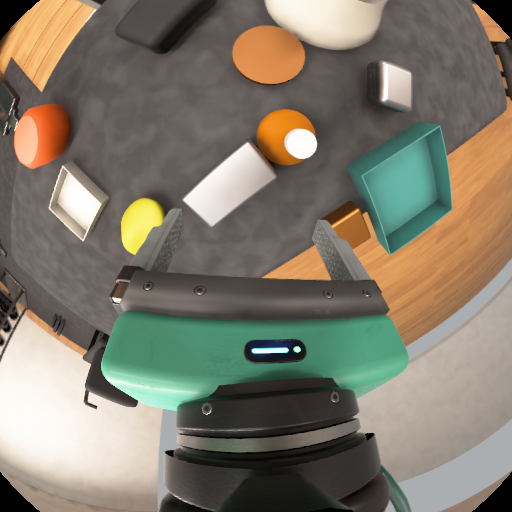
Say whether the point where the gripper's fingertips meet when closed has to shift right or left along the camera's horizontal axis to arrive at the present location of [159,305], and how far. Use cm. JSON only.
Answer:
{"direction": "left", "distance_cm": 2.9}

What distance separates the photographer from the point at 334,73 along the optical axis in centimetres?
20.0

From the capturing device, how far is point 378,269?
1.601m

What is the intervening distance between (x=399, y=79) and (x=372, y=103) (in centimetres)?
6.5

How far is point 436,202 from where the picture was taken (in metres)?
0.327

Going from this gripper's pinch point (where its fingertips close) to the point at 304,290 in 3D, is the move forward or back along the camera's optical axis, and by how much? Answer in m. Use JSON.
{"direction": "back", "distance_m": 0.084}

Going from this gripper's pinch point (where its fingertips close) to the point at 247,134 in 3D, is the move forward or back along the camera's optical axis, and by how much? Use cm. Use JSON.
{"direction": "forward", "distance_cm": 10.2}

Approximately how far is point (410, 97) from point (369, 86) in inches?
2.67

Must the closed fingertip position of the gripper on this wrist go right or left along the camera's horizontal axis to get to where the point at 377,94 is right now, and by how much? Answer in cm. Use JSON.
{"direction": "right", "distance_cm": 18.1}

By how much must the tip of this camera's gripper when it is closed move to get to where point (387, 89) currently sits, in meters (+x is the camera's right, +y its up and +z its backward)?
(0.191, 0.210, -0.010)

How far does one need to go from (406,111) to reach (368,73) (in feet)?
0.273

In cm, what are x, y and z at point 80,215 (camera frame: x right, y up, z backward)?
(-37.5, 8.7, -31.0)

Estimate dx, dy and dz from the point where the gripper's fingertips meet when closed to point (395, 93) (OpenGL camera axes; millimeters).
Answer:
(207, 209, -11)

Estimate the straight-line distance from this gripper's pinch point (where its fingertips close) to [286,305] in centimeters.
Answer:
10.3

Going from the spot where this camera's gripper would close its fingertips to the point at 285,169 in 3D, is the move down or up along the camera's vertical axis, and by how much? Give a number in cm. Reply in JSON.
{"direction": "up", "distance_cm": 11.2}

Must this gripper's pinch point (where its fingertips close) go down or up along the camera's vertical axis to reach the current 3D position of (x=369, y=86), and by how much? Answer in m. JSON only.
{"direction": "up", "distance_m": 0.234}

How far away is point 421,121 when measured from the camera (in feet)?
0.738

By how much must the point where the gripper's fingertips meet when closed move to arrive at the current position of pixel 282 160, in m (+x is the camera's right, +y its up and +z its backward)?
(0.041, 0.107, -0.098)

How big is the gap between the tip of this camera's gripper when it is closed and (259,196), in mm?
183

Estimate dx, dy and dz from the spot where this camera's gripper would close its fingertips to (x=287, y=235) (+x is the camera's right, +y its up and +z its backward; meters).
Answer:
(0.064, 0.012, -0.219)
